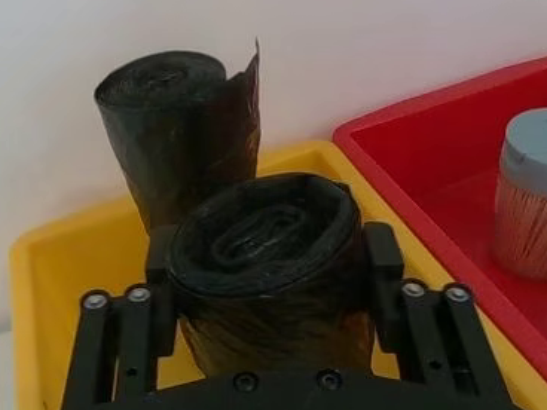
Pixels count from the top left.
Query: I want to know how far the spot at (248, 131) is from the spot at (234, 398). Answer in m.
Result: 0.137
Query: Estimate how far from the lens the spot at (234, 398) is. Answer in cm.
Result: 11.2
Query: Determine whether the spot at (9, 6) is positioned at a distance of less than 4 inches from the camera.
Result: no
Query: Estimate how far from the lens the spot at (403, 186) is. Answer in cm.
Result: 39.7
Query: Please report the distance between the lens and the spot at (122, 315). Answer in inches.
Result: 5.9
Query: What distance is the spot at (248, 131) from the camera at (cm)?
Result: 23.2
